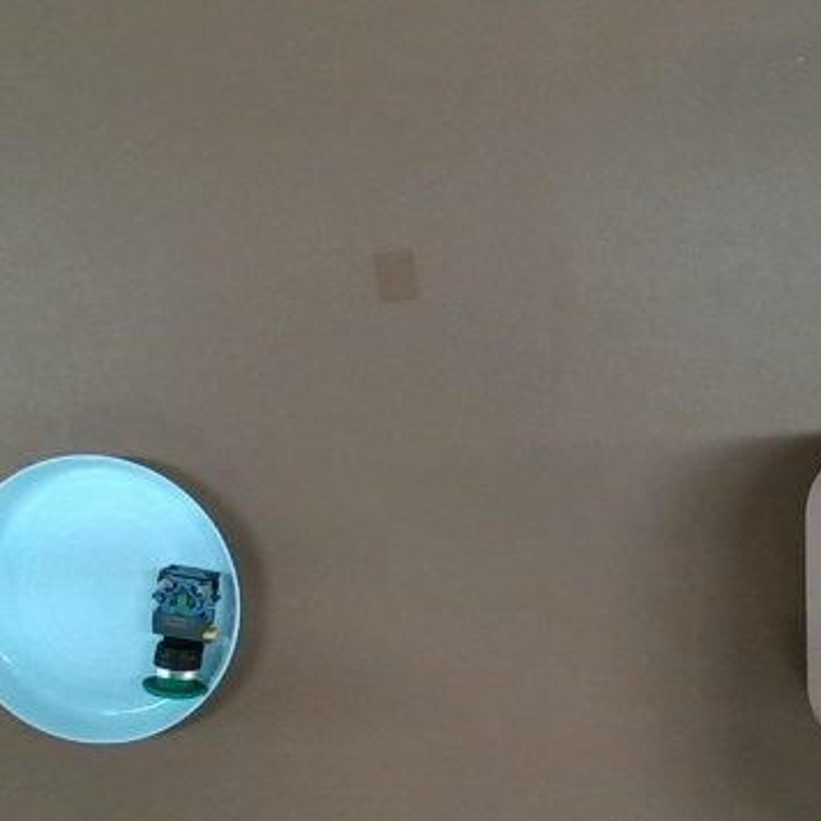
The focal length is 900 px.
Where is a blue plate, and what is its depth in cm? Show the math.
Pixel: (49, 607)
Endpoints: (93, 455), (93, 743)
Size in pixels = 743 − 455 = 288 px
Physical size ≈ 18.5 cm
Distance from the camera = focal length × physical size / size in pixels = 900 × 18.5 / 288 = 57.8 cm
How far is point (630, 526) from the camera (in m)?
0.555
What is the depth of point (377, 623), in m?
0.569
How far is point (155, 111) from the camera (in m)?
0.532
